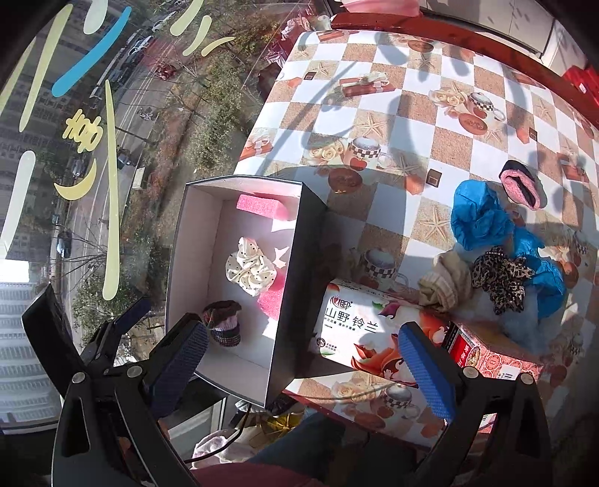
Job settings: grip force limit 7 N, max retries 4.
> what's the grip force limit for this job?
The grip force limit is 7 N.
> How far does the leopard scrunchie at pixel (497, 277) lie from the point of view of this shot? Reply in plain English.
Relative to the camera, the leopard scrunchie at pixel (497, 277) sits at a depth of 21.8 centimeters.
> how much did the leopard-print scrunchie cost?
Can't tell, the photo doesn't show its price.
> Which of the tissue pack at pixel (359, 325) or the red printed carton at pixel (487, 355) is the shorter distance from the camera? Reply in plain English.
Of the tissue pack at pixel (359, 325) and the red printed carton at pixel (487, 355), the shallower in depth is the red printed carton.
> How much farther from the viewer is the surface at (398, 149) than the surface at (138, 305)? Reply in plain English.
With the surface at (138, 305) set to zero depth, the surface at (398, 149) sits at 9.2 centimeters.
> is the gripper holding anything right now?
No, the jaws are open and don't appear to be holding anything.
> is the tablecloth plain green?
No, it's a brown and white checked tablecloth with printed pictures on it.
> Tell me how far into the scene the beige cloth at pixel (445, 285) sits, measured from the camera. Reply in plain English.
The beige cloth at pixel (445, 285) is at a depth of 23.1 centimeters.
